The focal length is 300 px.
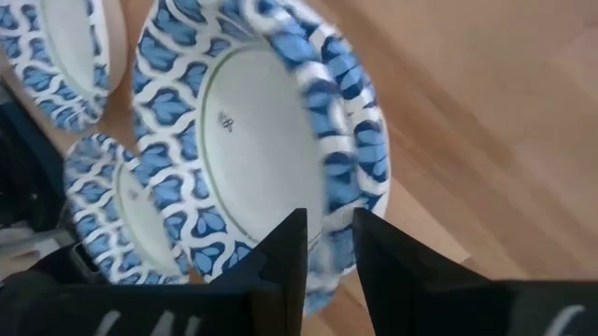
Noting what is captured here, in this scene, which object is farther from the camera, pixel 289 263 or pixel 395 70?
pixel 395 70

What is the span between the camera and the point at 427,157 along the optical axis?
165 millimetres

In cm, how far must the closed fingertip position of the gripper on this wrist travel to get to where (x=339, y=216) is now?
0.4

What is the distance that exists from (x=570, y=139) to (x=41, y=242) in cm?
182.5

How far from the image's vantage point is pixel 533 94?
0.134 m

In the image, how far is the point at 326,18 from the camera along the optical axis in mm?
168

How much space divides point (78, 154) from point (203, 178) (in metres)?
0.168

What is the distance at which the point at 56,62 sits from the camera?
0.306m

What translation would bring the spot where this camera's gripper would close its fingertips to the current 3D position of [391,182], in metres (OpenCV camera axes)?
(0.041, -0.010, 0.070)

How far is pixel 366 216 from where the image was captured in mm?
96

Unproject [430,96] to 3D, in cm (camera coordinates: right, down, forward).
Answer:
(6.4, -3.6, 15.5)

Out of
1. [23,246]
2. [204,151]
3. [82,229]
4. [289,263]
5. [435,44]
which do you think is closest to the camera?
[289,263]

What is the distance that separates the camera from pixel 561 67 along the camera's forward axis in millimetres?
127

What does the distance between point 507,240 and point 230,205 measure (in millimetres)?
167

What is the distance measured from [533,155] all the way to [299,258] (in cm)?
12.9

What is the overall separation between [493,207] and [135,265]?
31.8 cm

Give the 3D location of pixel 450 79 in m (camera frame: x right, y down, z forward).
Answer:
(0.072, -0.043, 0.148)

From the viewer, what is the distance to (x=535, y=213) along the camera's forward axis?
147mm

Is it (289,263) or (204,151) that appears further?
(204,151)

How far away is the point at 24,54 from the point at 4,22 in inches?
1.15

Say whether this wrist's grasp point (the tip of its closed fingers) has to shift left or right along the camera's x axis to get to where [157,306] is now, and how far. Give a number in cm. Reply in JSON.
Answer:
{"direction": "left", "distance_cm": 2.8}

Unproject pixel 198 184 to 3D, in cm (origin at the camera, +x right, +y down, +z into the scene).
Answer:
(-7.3, 1.2, 20.9)

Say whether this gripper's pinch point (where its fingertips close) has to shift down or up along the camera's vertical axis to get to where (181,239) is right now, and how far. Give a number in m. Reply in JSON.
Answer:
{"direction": "down", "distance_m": 0.030}

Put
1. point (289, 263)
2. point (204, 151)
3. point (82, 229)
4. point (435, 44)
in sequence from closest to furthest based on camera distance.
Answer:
point (289, 263), point (435, 44), point (204, 151), point (82, 229)

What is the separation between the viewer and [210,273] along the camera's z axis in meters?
0.200

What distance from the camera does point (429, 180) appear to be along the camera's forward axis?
16.8 cm

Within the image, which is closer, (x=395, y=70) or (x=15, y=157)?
(x=395, y=70)
